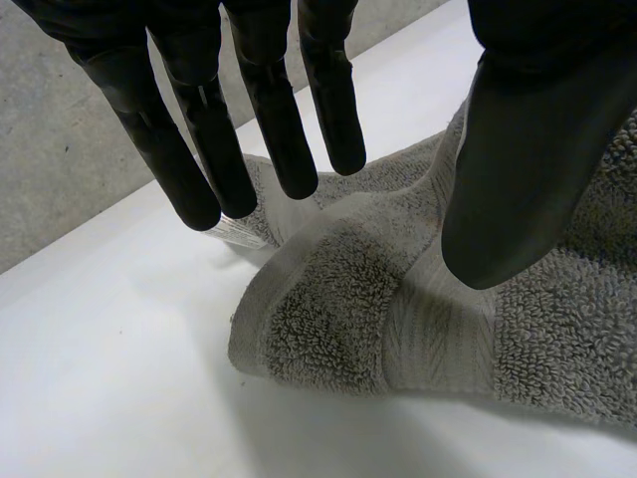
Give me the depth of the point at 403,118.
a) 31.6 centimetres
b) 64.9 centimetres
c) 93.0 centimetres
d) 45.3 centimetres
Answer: d
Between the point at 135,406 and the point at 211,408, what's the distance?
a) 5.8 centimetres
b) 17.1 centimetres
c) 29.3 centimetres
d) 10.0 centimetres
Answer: a
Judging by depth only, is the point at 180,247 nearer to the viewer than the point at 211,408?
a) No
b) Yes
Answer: a
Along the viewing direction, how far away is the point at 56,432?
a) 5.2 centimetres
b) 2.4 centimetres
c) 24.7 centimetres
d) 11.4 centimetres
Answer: c
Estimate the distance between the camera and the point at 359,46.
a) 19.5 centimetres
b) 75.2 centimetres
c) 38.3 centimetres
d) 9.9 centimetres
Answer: b
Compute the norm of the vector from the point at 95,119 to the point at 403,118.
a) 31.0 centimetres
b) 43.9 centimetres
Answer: b
